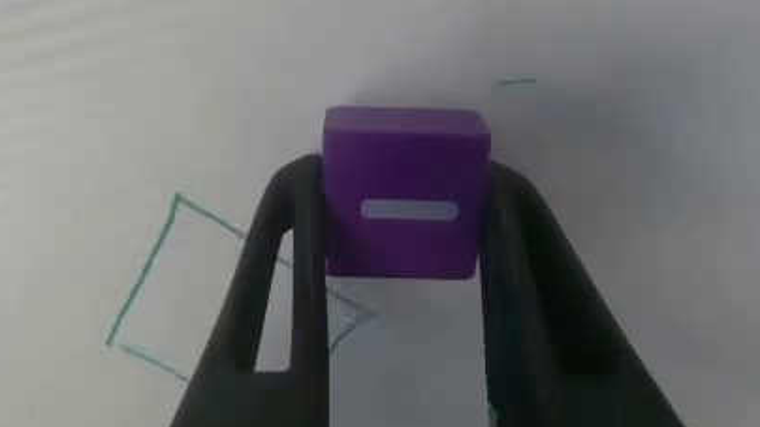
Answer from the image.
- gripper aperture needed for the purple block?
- Roughly 29 mm.
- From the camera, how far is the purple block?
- Roughly 107 mm.
